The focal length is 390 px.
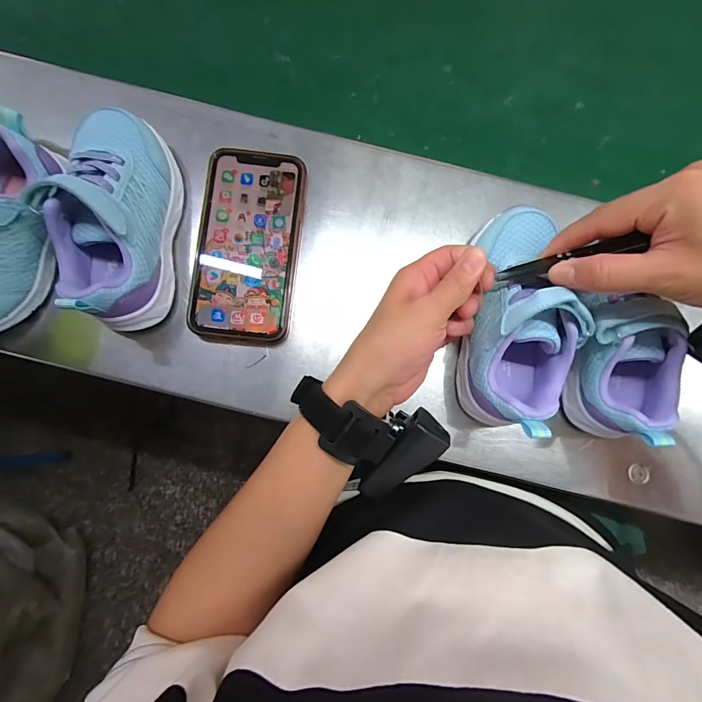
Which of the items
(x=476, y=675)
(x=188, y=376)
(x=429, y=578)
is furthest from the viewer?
(x=188, y=376)

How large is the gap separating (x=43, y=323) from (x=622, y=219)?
424 mm

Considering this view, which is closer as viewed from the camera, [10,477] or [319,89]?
[319,89]

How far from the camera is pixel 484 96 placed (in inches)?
14.15

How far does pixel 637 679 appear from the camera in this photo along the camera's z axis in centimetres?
18.1

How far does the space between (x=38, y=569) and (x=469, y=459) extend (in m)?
1.082

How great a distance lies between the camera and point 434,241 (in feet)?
1.054

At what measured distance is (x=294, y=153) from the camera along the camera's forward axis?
0.322 meters

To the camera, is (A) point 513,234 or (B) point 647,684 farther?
(A) point 513,234

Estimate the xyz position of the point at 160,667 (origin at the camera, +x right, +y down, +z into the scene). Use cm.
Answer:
(-9.6, 16.0, 19.6)

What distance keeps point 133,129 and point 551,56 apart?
378 millimetres

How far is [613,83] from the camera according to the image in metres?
0.369

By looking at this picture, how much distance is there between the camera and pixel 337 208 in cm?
32.1

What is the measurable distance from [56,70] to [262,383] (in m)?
0.321

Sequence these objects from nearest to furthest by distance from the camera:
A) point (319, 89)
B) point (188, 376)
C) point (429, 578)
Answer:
point (429, 578) → point (188, 376) → point (319, 89)

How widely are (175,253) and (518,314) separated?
26.5 centimetres

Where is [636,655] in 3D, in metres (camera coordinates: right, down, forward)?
(0.139, 0.149, 0.190)

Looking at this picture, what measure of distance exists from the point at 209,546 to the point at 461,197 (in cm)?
32.5

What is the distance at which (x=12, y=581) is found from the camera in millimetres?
792

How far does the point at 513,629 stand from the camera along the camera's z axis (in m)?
0.208

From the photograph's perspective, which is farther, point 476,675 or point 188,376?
point 188,376

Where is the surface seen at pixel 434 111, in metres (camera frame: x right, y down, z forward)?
(0.077, -0.219, 0.357)

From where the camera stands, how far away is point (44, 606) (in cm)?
85.3
